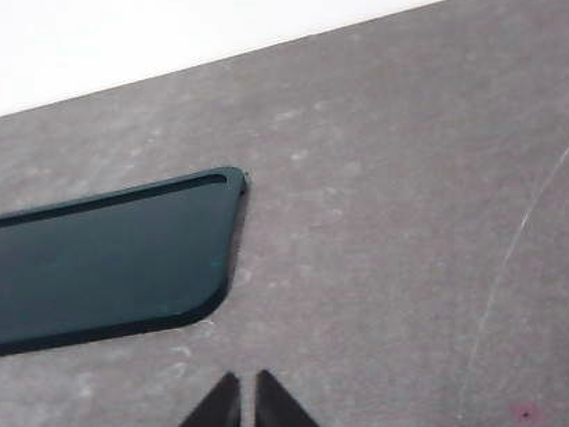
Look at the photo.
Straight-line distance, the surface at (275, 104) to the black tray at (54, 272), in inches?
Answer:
10.0
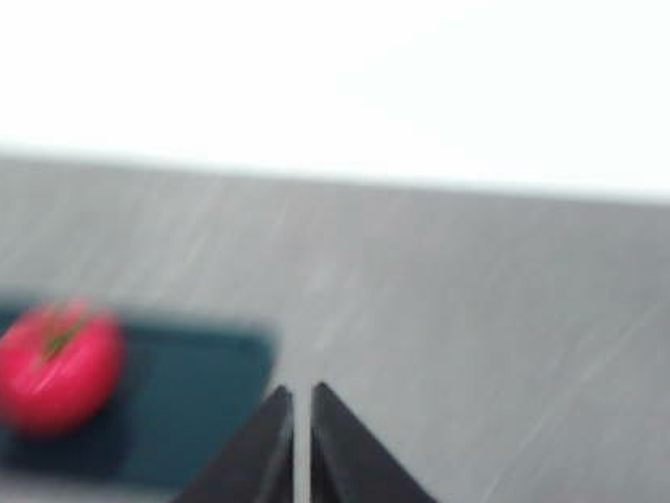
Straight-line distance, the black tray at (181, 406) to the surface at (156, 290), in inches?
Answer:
5.7
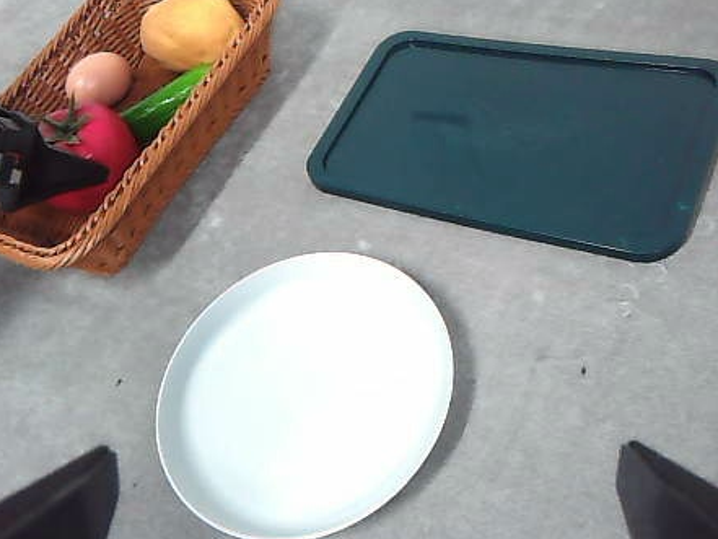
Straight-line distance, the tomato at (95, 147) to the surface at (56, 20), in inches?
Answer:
12.7
